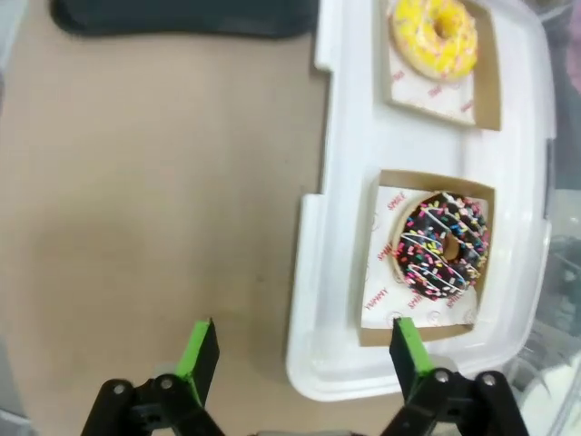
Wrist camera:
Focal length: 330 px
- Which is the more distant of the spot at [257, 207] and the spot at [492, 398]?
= spot at [257, 207]
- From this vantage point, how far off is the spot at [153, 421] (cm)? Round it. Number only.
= 9
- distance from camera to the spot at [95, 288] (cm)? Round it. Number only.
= 20
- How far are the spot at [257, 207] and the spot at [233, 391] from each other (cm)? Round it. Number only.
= 14
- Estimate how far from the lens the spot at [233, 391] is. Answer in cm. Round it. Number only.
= 23
